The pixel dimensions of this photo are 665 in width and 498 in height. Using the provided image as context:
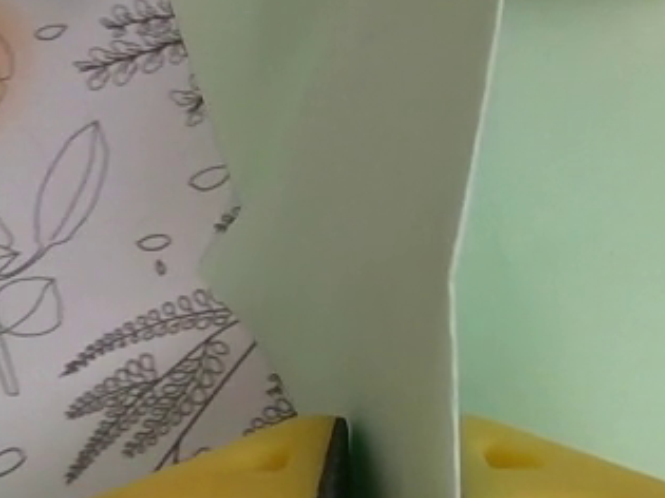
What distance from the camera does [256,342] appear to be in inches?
4.70

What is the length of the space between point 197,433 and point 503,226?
0.176ft

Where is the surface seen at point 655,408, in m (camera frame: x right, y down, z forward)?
(0.047, 0.023, 0.120)

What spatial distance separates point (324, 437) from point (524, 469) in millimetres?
20

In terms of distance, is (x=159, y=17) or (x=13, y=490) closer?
(x=13, y=490)

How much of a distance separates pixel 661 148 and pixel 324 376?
69 mm

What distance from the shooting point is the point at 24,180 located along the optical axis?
4.89 inches

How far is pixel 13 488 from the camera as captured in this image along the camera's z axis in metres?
0.11

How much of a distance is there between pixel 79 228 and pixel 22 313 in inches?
0.55

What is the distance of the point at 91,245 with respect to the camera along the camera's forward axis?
122mm

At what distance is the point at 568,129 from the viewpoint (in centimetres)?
13.1

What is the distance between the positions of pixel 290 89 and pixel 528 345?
53 millimetres

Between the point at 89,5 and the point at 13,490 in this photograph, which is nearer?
the point at 13,490

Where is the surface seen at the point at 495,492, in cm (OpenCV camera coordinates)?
(1.4, 2.1, 7.3)

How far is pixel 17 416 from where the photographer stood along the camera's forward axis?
0.374ft

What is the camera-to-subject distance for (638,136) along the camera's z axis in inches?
5.22

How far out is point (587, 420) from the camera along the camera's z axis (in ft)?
0.39

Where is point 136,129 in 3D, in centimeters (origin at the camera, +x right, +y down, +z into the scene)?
(-3.0, -1.9, 12.8)

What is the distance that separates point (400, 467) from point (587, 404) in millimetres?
43

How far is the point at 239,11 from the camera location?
0.14m
